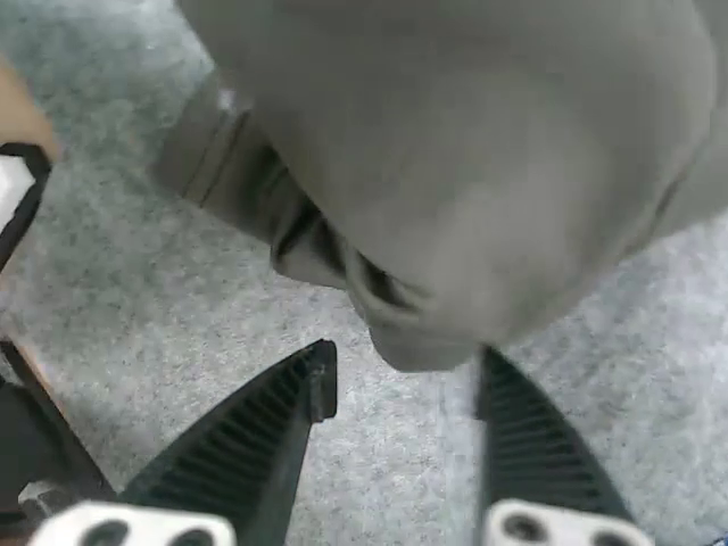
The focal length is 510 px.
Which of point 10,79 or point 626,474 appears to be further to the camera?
point 626,474

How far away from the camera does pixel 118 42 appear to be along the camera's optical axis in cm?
17.3

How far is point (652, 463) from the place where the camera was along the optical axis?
9.32 inches

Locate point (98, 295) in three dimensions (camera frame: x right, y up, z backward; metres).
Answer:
(-0.107, -0.008, -0.199)

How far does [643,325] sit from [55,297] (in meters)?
0.236

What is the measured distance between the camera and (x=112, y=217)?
0.191m

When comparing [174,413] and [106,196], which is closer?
[106,196]

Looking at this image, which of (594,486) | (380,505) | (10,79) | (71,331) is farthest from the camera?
(380,505)

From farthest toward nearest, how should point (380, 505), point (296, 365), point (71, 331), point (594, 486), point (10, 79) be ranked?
point (380, 505), point (71, 331), point (10, 79), point (296, 365), point (594, 486)

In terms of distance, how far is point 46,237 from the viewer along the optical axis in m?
0.191

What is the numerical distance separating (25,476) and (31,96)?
0.509ft

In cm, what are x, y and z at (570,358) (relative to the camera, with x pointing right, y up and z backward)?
(8.3, -3.6, -21.8)

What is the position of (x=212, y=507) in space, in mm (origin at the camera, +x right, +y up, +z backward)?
(-25, -36, -80)

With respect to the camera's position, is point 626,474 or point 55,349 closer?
point 55,349

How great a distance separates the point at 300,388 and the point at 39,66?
0.148 meters

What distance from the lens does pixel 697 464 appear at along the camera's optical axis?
0.781 ft

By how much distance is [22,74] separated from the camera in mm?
173

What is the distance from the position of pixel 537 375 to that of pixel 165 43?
191 millimetres

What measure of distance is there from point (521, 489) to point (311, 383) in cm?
5.3

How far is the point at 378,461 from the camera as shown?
0.752 feet

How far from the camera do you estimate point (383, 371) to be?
0.707 feet

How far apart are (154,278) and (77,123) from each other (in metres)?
0.060

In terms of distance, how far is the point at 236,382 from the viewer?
214mm
